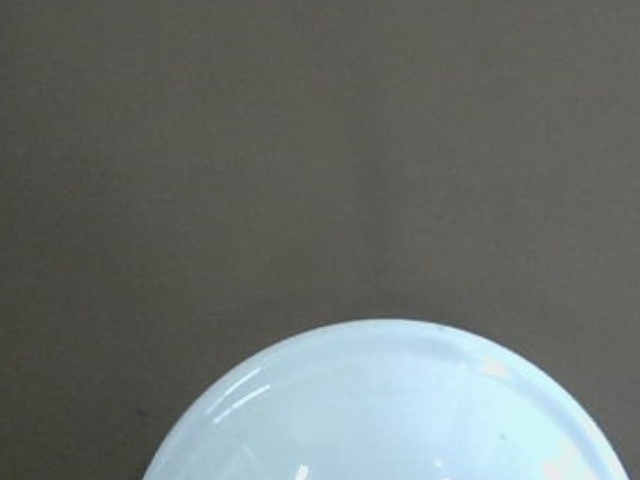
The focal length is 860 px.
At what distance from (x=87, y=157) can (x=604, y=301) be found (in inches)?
4.66

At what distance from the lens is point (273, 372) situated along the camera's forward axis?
176 millimetres

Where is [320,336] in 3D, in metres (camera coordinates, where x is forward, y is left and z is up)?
(0.177, 0.000, -0.020)

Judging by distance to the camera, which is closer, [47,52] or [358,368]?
[358,368]

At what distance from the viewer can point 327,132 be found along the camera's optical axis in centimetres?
19.1

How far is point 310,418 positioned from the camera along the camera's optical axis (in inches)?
6.83

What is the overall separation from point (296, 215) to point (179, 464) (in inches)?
2.26

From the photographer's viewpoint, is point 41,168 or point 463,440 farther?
point 41,168

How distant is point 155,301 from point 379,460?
60 mm

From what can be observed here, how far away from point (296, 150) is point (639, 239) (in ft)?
0.259

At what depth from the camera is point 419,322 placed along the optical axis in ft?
0.588

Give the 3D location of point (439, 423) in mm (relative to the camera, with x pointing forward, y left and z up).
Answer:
(173, -24, -37)

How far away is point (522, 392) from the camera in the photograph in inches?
6.93

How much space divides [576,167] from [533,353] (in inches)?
1.68

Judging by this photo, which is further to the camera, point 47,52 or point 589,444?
point 47,52

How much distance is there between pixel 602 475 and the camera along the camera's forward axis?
17.4 cm

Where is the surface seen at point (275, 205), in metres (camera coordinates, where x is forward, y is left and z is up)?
(0.190, 0.010, 0.008)

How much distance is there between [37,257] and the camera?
0.193 meters

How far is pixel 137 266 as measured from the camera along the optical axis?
0.629ft

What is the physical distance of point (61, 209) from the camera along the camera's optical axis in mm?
194
